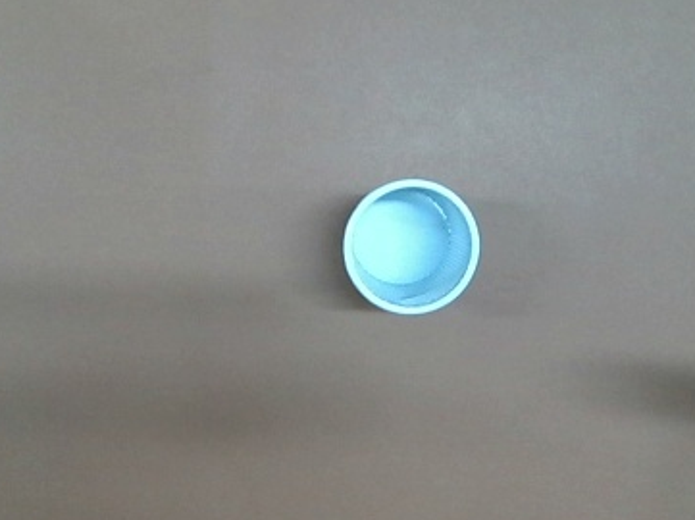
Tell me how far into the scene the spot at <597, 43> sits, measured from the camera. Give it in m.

0.586 m

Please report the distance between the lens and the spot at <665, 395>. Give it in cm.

61.1 cm

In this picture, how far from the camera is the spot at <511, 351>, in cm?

60.6 cm

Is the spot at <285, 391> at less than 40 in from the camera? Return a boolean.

true

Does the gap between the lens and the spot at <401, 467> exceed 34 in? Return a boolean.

false

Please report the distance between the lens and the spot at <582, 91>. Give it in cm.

58.9 cm

